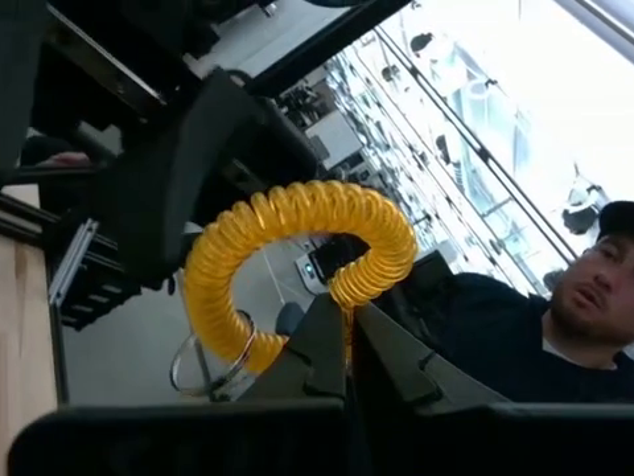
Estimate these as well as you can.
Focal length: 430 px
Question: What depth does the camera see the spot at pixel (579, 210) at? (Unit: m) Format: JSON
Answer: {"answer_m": 3.510}

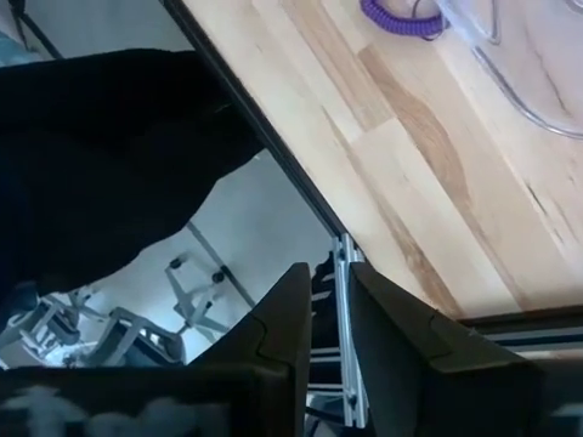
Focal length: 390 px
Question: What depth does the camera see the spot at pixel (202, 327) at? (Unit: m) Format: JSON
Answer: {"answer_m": 2.348}

